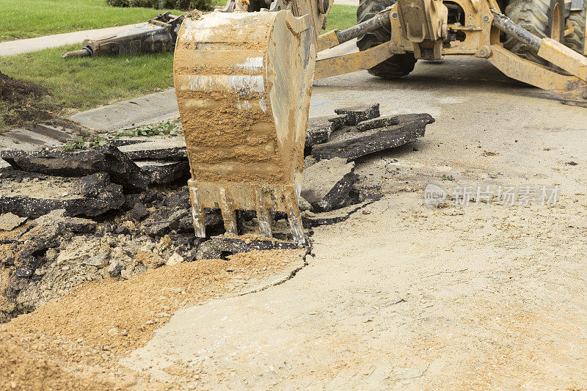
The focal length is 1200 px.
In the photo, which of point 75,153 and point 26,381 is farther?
point 75,153

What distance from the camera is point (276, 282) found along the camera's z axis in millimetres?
7727

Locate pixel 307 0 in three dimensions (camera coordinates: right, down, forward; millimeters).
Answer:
(132, -1891, 11602)

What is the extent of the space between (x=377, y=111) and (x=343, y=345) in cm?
985

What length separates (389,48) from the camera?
19875 millimetres

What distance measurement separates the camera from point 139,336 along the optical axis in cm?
657

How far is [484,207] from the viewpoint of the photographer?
10.2m

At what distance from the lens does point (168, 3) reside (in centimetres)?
3841

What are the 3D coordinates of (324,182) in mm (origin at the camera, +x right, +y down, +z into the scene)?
(284, -120, 10898)

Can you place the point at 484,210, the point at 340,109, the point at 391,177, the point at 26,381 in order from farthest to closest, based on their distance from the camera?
the point at 340,109, the point at 391,177, the point at 484,210, the point at 26,381

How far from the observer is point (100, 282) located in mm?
8250

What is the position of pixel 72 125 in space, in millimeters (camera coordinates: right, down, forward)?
(-3143, -1001, 17016)

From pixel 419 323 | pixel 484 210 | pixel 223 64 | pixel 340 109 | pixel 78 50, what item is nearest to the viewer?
pixel 419 323

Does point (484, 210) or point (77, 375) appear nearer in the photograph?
point (77, 375)

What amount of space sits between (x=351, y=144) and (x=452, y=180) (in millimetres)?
1836

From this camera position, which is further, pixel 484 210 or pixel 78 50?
pixel 78 50

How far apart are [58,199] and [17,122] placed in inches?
262

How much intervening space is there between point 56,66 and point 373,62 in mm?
5564

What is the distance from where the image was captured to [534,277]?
741cm

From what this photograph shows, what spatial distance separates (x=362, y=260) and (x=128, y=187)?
138 inches

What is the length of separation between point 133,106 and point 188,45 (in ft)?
37.9

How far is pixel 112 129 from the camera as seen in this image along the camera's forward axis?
17312 millimetres

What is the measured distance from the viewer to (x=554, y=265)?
773cm
